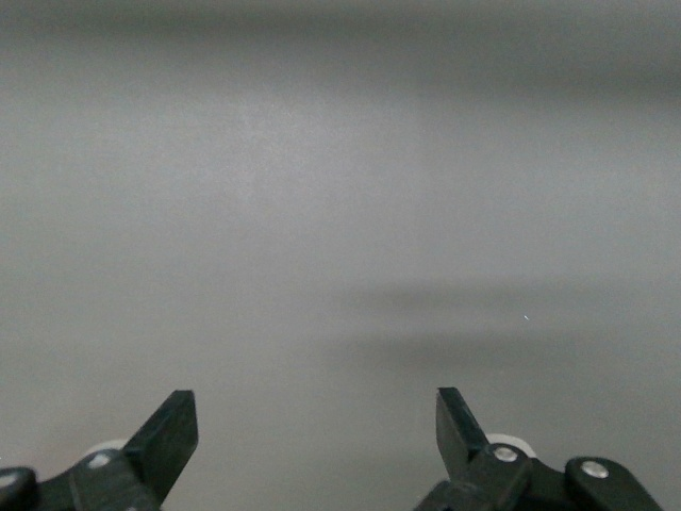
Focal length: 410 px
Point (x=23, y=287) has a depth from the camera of 522 mm.
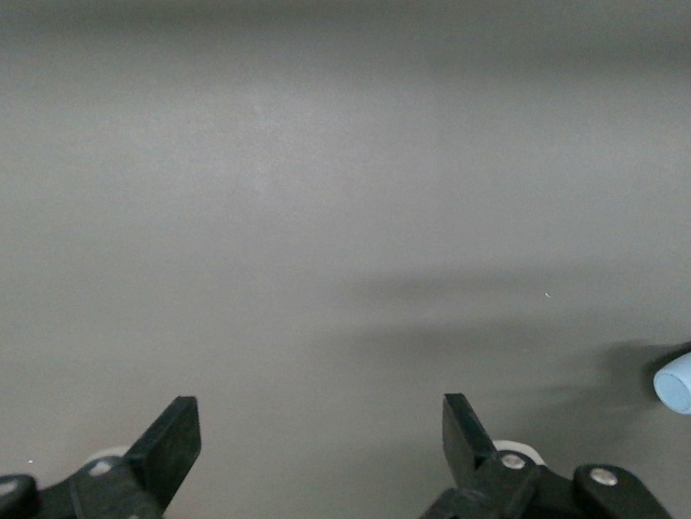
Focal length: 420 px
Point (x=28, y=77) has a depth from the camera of 485 mm.
